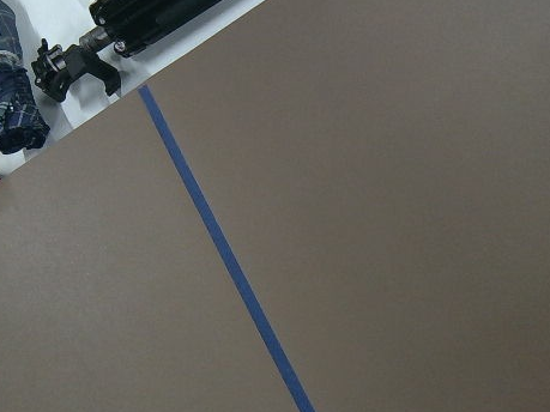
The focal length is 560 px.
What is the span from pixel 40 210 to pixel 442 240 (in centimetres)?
34.8

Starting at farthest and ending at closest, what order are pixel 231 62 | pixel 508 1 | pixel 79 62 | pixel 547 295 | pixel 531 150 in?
pixel 79 62 > pixel 231 62 > pixel 508 1 > pixel 531 150 > pixel 547 295

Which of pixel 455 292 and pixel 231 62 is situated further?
pixel 231 62

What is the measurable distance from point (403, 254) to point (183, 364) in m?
0.189

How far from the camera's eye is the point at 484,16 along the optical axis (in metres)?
0.431

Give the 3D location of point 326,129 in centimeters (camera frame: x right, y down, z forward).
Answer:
(4.1, -6.0, 44.5)

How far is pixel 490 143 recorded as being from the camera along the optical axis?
0.408 m

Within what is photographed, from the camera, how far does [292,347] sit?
1.353ft

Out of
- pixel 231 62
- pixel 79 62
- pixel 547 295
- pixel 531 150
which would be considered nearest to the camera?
pixel 547 295

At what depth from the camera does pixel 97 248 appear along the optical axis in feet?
1.566

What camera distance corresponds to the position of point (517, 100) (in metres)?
0.410

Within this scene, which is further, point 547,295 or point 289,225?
point 289,225

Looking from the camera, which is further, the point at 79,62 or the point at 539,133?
the point at 79,62

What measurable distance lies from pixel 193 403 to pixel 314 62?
287 mm

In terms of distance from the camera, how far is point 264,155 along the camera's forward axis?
0.455 m

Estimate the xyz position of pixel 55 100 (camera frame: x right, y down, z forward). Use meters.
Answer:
(-0.239, -0.115, 0.611)

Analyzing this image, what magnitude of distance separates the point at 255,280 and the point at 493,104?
0.723 ft

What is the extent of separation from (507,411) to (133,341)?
283 millimetres

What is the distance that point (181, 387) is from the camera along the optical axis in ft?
1.406

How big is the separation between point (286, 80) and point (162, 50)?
0.698 ft

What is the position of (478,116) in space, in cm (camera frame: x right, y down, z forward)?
(15.0, -6.6, 41.4)

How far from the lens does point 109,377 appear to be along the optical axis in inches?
17.59

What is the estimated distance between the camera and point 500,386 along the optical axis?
369mm
